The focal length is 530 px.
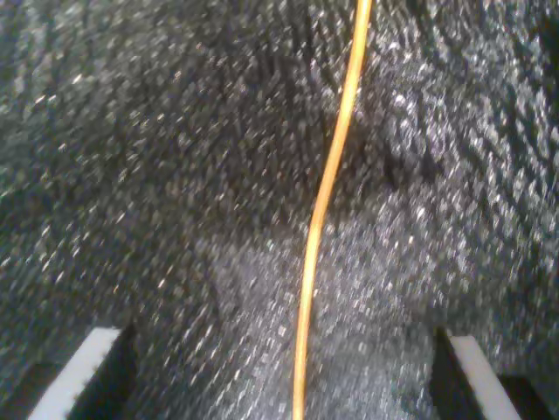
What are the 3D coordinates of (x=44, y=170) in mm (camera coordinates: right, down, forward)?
(-120, -19, 266)

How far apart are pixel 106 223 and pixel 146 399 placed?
0.099m

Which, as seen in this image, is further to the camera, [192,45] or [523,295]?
[523,295]

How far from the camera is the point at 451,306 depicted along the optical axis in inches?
11.18

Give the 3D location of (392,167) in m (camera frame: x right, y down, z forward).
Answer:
(0.054, -0.020, 0.268)

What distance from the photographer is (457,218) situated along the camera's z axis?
0.274 m

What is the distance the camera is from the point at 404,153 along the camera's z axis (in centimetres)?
26.7

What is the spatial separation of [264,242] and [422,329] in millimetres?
97

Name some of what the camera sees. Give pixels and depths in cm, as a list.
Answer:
- black mat (132, 175): 26.7 cm

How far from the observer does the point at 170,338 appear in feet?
0.932

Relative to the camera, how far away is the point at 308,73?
25.8 cm

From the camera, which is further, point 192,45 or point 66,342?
point 66,342

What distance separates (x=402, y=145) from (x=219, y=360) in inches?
5.85

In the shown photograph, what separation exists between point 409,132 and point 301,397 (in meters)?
0.153

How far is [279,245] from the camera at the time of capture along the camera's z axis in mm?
276

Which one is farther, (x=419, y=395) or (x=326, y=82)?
(x=419, y=395)

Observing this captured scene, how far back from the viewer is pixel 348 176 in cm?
26.9

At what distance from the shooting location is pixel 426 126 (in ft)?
0.868
